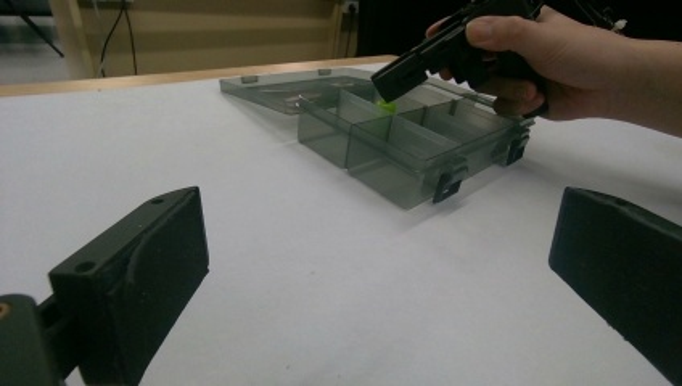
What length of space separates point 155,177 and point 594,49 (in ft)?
1.08

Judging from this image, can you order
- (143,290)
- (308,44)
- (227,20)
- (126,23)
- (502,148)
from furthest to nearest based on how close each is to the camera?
(308,44)
(227,20)
(126,23)
(502,148)
(143,290)

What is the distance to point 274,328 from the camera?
6.09 inches

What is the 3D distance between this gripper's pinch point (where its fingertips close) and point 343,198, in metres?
0.14

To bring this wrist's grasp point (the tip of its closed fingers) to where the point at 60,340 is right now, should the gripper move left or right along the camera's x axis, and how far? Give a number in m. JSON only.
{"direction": "left", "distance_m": 0.053}

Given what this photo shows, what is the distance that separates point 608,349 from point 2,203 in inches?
13.06

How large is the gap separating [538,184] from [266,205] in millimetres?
238

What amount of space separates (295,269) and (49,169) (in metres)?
0.18

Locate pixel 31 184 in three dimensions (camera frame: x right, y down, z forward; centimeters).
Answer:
(-19.1, -0.6, 21.3)

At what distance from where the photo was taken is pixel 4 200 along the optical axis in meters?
0.20

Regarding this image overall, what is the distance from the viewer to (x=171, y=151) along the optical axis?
26.7 centimetres

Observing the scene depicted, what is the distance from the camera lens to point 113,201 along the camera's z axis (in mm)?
210

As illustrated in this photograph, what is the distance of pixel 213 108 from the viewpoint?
1.143 feet

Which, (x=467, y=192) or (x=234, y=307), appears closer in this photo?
(x=234, y=307)

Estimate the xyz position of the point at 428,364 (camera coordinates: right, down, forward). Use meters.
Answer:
(0.038, 0.074, 0.151)

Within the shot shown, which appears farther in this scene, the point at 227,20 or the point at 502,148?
the point at 227,20

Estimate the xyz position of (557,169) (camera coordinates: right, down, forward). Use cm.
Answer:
(21.3, -2.3, 34.1)

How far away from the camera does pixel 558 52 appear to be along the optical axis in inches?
10.18

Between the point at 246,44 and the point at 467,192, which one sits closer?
the point at 467,192

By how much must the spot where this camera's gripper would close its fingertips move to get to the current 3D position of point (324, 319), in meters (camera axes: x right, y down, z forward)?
(-0.018, 0.057, 0.051)

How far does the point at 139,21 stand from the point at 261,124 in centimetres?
133.7

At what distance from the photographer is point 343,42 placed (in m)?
1.93

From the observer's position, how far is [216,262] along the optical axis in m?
0.18

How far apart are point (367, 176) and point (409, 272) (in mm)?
89

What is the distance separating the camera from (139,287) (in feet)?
0.21

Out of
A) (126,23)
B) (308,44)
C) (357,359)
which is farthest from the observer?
(308,44)

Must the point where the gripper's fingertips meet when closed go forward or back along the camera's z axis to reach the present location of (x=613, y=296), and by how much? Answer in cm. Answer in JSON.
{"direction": "back", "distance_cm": 3.5}
